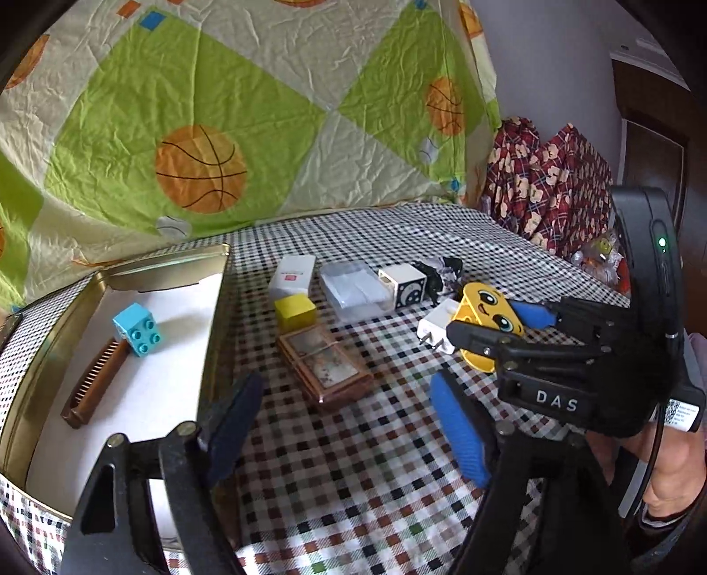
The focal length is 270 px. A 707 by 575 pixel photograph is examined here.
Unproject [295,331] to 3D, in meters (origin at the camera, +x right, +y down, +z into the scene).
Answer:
(-0.040, 0.024, 0.212)

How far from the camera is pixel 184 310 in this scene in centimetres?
25.0

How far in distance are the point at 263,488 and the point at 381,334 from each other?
0.159 metres

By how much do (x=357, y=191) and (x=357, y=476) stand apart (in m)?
0.504

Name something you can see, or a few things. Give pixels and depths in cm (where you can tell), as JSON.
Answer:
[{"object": "brown comb", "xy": [95, 382]}, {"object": "checkered cloth", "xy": [353, 486], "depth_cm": 12.5}, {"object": "blue brick", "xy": [136, 330], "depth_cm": 18.1}]

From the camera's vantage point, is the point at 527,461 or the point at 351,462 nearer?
the point at 527,461

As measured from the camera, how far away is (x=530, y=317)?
0.549 ft

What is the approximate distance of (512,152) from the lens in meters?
0.620

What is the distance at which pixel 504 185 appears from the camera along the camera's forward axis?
655 mm

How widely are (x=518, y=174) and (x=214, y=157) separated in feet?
2.656

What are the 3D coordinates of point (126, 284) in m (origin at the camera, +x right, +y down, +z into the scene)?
(-0.289, -0.024, 0.270)

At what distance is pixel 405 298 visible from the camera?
10.41 inches

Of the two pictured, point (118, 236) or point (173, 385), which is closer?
point (173, 385)

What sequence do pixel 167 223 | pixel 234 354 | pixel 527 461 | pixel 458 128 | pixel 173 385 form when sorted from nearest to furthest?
pixel 527 461, pixel 173 385, pixel 234 354, pixel 167 223, pixel 458 128

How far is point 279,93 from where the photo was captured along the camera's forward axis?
0.343m

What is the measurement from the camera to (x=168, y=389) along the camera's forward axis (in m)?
0.168

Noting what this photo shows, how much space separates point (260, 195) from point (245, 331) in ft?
0.961

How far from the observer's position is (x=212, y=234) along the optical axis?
0.440 metres
